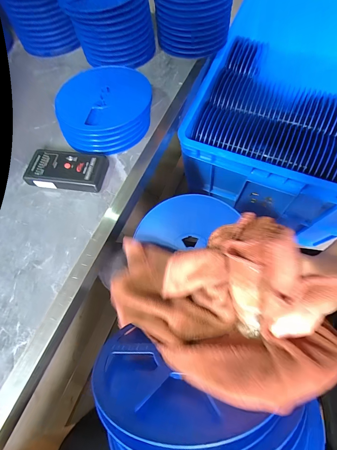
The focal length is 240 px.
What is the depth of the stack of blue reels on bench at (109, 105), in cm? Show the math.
Endpoints: (54, 110), (150, 110)
Physical size: about 18.6 cm
Size in pixels = 150 - 54 = 96 px
Distance from the camera = focal length * physical size / size in pixels = 240 * 18.6 / 96 = 46.5 cm
